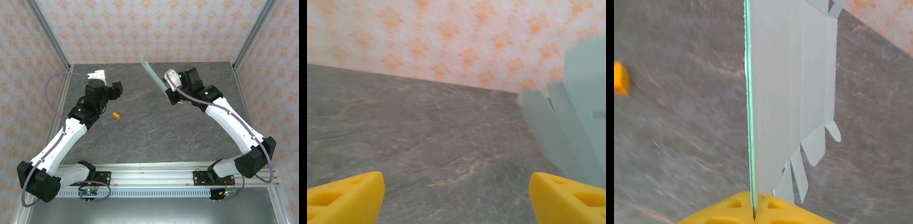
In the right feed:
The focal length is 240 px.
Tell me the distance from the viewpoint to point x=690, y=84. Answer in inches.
Approximately 15.9in.
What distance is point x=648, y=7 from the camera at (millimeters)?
Approximately 456mm.
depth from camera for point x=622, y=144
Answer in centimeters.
Approximately 35.0cm.
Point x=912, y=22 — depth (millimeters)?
Approximately 453mm.
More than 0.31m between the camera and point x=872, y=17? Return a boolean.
True
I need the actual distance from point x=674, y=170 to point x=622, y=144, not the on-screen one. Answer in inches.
Approximately 3.5in.
